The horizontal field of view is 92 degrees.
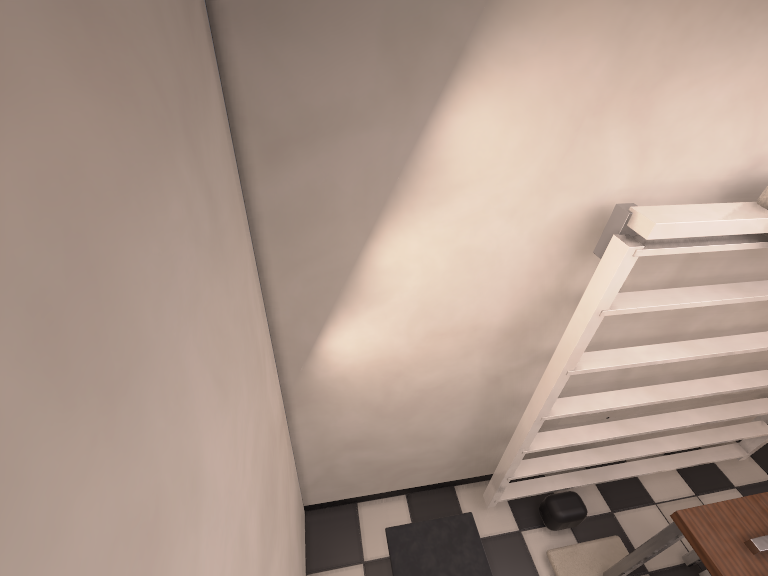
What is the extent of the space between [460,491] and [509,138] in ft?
6.87

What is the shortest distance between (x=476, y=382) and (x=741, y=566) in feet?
3.60

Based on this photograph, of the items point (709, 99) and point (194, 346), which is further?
point (709, 99)

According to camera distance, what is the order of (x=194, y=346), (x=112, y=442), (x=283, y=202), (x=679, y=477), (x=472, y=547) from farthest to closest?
(x=679, y=477) > (x=472, y=547) > (x=283, y=202) > (x=194, y=346) > (x=112, y=442)

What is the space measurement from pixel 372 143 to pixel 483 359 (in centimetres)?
100.9

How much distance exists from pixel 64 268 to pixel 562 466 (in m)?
2.27

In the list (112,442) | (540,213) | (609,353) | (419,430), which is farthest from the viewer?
(419,430)

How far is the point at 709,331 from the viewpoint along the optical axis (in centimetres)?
173.0

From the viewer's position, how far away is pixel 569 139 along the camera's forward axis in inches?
39.44

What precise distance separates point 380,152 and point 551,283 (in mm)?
800

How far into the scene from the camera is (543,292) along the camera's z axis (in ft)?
4.46

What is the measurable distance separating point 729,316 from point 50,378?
2284mm

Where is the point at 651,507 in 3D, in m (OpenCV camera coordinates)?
(1.621, 1.330, 2.263)

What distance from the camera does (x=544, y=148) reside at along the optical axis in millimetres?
1005

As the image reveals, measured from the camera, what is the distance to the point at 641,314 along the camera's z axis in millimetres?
1552

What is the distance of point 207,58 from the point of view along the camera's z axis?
26.91 inches

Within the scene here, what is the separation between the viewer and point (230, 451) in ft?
2.11

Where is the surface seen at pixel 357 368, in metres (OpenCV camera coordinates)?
(-0.102, 0.310, 1.437)

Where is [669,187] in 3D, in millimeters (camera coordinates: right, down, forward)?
(890, -313, 1164)

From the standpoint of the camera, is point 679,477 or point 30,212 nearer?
point 30,212

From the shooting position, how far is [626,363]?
141.8cm

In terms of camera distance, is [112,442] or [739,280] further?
[739,280]

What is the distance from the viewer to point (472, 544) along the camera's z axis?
205.2cm
